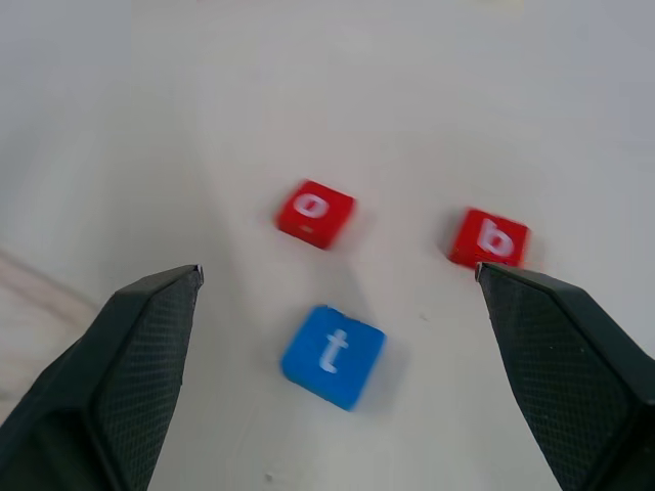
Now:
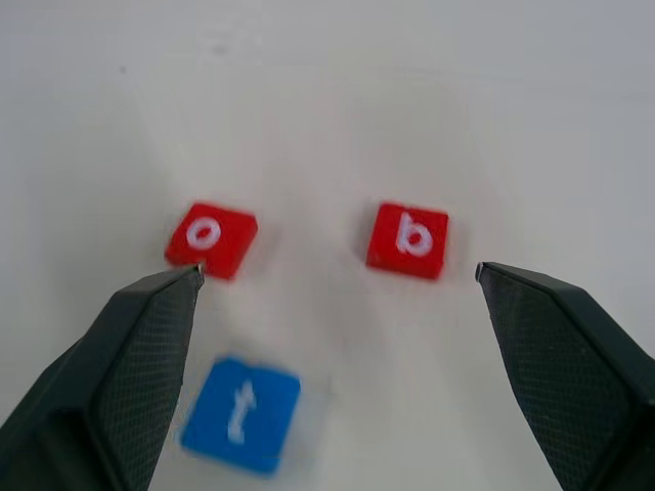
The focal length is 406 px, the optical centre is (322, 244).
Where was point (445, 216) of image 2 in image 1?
[525, 228]
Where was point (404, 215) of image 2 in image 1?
[487, 220]
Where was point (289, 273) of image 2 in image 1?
[380, 252]
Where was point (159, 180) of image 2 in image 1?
[274, 159]
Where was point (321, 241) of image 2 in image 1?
[411, 232]
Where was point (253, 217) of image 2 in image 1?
[353, 201]
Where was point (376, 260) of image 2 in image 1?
[457, 254]
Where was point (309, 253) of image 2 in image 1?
[399, 239]
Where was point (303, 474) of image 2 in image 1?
[379, 412]
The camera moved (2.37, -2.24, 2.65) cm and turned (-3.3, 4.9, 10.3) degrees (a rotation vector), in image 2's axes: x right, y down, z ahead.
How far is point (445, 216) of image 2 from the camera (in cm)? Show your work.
Match in image 1: (525, 228)
Lens distortion: small
Without the rotation = (525, 228) rotated by (3.3, -4.9, -10.3) degrees = (477, 174)
Disparity in y = 174 − 216 = -42 px
Pixels from centre = 174 − 244 = -70 px
Depth = (focal length × move down − pixels from centre × move ahead) / disparity = (406 × (-2.24) − (-70) × 2.65) / (-42) = (-909.44 − (-185.5)) / (-42) = -723.94 / (-42) = 17.2 cm
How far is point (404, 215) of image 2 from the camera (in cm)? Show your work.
Match in image 1: (487, 220)
Lens distortion: small
Without the rotation = (487, 220) rotated by (3.3, -4.9, -10.3) degrees = (440, 172)
Disparity in y = 172 − 215 = -43 px
Pixels from centre = 172 − 244 = -72 px
Depth = (focal length × move down − pixels from centre × move ahead) / disparity = (406 × (-2.24) − (-72) × 2.65) / (-43) = (-909.44 − (-190.8)) / (-43) = -718.64 / (-43) = 16.7 cm
